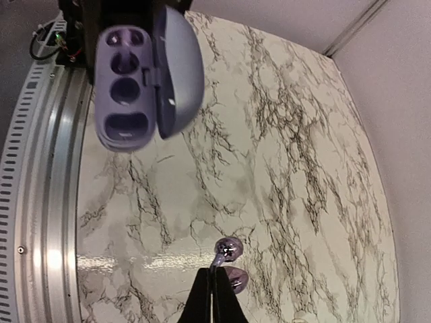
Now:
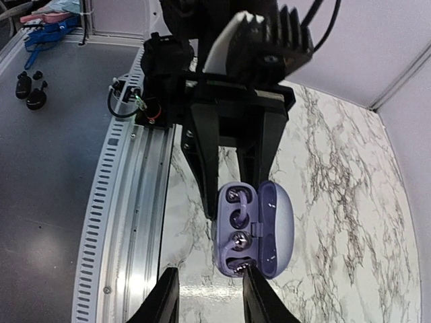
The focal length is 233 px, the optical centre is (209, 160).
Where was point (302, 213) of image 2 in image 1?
[248, 150]
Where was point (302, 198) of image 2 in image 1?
[246, 133]
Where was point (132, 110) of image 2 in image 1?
[53, 51]
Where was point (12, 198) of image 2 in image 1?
out of view
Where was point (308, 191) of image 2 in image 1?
[254, 126]
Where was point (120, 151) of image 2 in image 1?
[38, 93]
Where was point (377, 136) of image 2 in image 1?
[332, 79]
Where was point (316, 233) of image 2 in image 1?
[267, 172]
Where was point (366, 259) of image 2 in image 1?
[330, 204]
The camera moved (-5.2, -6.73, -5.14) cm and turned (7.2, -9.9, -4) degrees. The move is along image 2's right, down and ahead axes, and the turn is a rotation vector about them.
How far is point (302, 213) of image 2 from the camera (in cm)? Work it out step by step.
In image 1: (248, 150)
Lens distortion: too large to triangulate
Depth by eye ≈ 42.4 cm
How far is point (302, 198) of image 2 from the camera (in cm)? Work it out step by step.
In image 1: (246, 133)
Lens distortion: too large to triangulate
Depth by eye ≈ 44.0 cm
